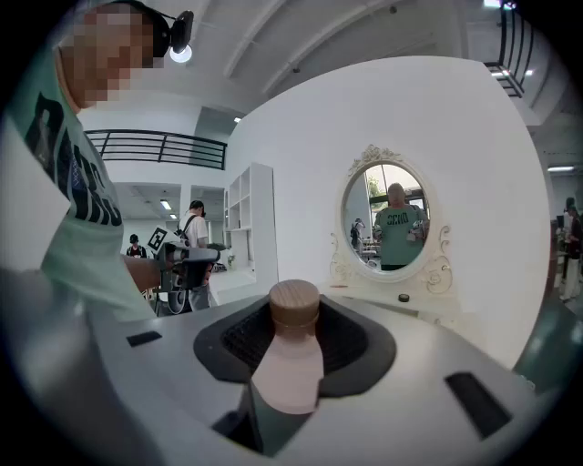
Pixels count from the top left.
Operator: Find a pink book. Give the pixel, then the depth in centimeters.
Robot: no pink book in this image
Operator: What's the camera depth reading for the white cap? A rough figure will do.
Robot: not found
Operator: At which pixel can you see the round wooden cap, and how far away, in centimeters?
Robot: (294, 303), 8 centimeters
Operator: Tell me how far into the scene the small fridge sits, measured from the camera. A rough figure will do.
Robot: no small fridge in this image
